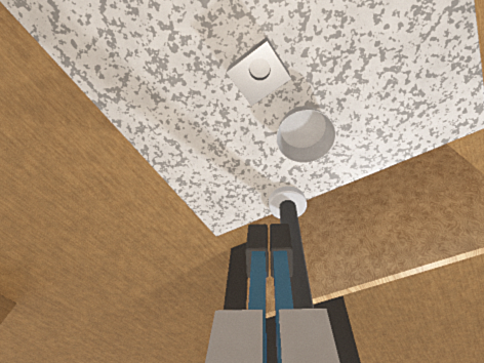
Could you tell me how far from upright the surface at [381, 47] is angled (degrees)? 90
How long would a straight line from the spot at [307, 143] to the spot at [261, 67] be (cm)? 18.5
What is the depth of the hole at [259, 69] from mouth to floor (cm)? 1.8
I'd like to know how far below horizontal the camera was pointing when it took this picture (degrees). 53
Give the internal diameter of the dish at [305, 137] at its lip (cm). 10.9
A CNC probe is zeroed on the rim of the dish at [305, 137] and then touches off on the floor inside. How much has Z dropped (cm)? 4.3
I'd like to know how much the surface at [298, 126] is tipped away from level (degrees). 0
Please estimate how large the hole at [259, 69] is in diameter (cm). 3.5
